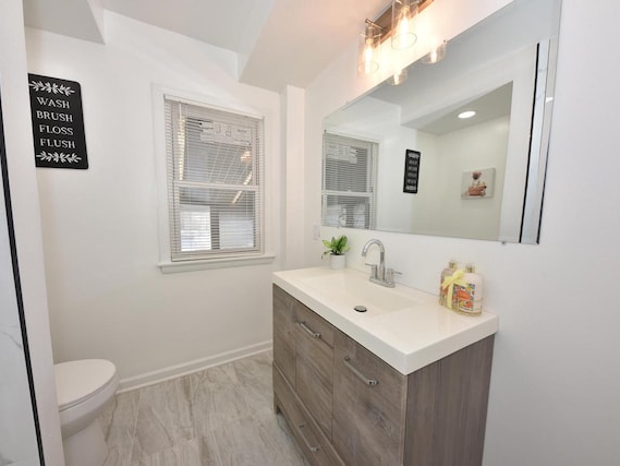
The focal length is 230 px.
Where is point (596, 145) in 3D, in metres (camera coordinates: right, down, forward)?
(0.77, -0.23, 0.65)

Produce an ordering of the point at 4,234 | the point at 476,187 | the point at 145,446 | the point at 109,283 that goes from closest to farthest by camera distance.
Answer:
the point at 4,234, the point at 476,187, the point at 145,446, the point at 109,283

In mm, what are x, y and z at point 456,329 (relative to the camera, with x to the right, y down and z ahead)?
(457, 302, 745)

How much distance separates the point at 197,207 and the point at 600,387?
2.08m

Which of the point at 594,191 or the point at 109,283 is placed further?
the point at 109,283

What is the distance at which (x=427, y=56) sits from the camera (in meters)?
1.04

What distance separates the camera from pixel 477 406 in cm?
85

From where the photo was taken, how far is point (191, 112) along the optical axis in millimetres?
1679

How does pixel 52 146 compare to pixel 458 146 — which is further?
pixel 52 146

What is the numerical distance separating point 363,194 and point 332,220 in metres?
0.33

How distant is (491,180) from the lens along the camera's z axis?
2.89 ft

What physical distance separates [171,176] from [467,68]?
1.79m

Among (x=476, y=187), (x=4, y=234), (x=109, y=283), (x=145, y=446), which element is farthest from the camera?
(x=109, y=283)

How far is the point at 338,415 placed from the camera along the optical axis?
873 millimetres

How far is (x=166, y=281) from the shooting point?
169 centimetres

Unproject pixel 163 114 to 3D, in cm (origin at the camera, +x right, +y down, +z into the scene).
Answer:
(-102, -83, 158)

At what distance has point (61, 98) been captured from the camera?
1309 millimetres

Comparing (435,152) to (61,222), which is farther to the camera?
(61,222)

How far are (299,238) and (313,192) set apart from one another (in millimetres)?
428

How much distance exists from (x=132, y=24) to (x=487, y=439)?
2.86m

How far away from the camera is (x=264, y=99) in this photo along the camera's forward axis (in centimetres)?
194

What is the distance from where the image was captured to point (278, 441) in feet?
4.19

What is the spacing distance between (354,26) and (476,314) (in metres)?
1.58
